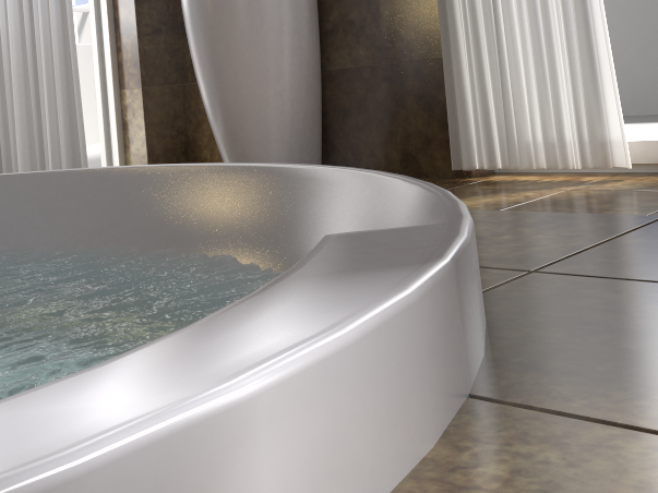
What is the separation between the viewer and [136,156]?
3.57 meters

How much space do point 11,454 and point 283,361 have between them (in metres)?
0.13

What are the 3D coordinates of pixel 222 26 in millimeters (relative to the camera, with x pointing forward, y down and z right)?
(2825, -654, -323)

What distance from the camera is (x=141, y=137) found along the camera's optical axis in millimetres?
3531

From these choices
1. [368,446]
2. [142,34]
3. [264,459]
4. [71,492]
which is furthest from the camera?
[142,34]

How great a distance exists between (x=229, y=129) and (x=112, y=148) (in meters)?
0.84

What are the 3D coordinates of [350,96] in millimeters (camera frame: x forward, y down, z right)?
(3087, -477, 75)

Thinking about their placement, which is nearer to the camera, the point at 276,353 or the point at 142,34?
the point at 276,353

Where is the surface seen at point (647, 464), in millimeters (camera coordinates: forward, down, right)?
(547, 105, 161)

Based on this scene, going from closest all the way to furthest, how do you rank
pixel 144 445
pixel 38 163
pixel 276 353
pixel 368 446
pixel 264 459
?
pixel 144 445 < pixel 264 459 < pixel 276 353 < pixel 368 446 < pixel 38 163

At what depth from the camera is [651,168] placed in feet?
8.62

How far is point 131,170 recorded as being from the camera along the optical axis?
1.68 metres

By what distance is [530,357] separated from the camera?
734 millimetres

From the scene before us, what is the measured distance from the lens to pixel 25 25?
3051 millimetres

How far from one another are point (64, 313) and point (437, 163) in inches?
73.6

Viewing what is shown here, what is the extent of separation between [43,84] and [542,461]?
2850 mm

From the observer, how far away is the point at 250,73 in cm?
286

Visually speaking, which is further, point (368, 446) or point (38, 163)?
point (38, 163)

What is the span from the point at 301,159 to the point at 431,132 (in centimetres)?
43

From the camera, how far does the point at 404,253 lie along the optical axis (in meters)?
0.70

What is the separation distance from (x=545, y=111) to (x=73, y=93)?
158cm

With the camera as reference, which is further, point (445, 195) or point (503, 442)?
point (445, 195)

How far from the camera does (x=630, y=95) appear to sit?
5.16m
